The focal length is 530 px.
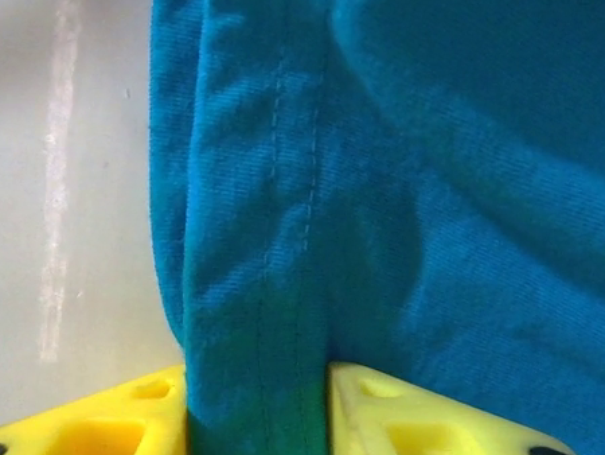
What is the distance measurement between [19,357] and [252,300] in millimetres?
47

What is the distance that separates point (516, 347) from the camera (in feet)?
0.296

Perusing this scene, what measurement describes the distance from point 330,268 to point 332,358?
1.6 centimetres

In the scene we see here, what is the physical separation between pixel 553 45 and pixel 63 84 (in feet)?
0.249

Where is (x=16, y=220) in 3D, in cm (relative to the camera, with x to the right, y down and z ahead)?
(-4.9, -0.1, 8.7)

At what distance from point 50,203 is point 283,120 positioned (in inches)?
1.71

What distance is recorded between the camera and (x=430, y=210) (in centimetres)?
8.5

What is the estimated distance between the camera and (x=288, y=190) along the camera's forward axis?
0.255ft

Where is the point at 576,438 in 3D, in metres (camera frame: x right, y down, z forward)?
(0.047, 0.036, 0.096)

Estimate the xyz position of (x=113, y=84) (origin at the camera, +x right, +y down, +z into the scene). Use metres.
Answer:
(-0.031, -0.024, 0.084)

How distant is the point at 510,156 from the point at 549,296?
0.082ft

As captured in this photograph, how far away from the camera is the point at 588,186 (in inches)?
3.16

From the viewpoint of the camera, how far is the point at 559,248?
0.084 m

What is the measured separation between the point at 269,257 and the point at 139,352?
0.110ft

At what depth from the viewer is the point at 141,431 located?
70 mm

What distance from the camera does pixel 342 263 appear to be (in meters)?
0.084

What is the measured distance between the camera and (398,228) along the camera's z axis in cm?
8.5

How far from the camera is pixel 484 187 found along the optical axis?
0.081m
